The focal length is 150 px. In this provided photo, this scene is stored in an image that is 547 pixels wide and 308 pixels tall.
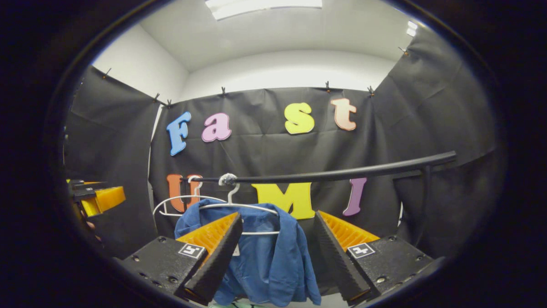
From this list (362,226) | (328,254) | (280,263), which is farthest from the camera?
(362,226)

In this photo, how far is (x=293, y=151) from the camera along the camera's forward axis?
2.792ft

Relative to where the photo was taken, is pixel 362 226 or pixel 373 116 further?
pixel 373 116

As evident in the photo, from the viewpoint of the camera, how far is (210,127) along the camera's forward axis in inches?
34.56

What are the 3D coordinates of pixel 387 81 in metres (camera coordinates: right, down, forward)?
(0.831, -0.616, 0.684)

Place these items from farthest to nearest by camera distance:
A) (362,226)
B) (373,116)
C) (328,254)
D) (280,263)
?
(373,116) → (362,226) → (280,263) → (328,254)

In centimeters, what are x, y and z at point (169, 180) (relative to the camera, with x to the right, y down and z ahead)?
(-61.4, 17.5, 68.6)

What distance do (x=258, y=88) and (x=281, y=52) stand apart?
146.7cm

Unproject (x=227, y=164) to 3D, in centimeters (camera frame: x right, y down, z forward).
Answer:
(-27.3, 7.3, 84.0)

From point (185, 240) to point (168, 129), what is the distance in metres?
1.049

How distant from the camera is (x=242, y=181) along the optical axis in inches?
13.06

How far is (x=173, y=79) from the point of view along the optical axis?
1441mm

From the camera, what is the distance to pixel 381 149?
2.673 feet

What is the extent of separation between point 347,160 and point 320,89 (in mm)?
658

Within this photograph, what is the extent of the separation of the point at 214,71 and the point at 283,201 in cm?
214.3

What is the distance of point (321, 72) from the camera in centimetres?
154.4

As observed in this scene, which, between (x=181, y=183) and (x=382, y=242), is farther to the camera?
(x=181, y=183)

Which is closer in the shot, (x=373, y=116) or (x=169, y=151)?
(x=169, y=151)

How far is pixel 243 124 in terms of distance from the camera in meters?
0.914

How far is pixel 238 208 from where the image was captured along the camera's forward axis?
0.374 metres

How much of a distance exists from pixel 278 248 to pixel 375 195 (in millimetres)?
780

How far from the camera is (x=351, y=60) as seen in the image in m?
1.623

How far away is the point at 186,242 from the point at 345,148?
93.4 cm
